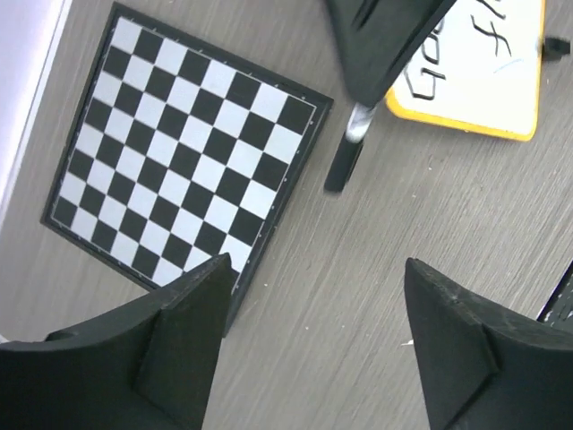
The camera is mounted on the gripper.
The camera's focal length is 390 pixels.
Q: is the camera less than 0.71 m away from the spot at (392, 260)
A: yes
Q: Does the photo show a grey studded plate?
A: no
Q: Estimate how far the black-and-white chessboard at pixel (184, 152) lies from the spot at (77, 60) in the physical scene. Give it in m.
A: 0.222
